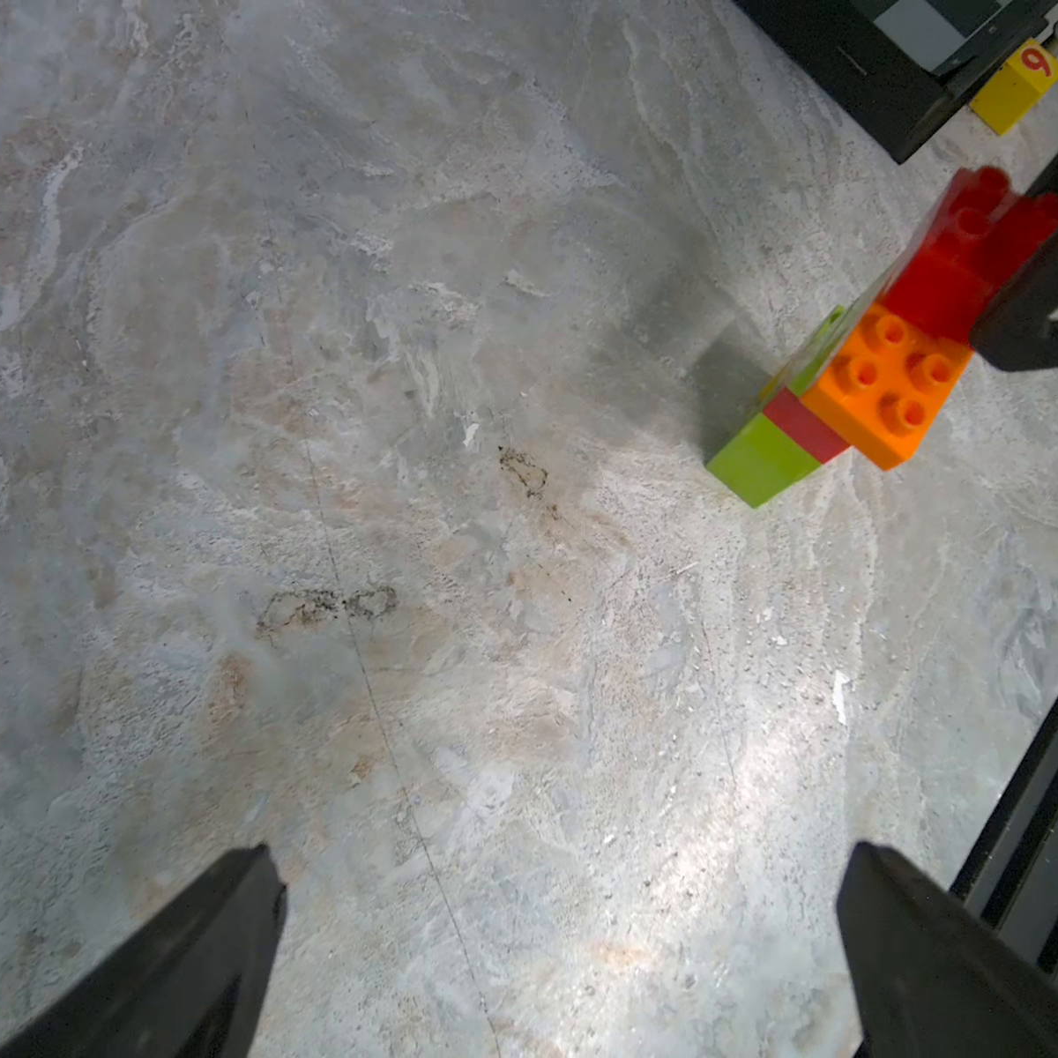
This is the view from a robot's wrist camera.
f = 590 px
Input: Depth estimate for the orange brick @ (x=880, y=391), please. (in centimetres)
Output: About 16.8 centimetres.
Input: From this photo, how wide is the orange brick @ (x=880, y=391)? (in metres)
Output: About 0.031 metres, judging by the image.
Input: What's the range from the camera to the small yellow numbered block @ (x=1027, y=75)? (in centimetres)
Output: About 34.4 centimetres.
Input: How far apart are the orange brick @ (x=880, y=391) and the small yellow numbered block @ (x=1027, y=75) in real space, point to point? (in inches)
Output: Around 13.0 inches, point to point.
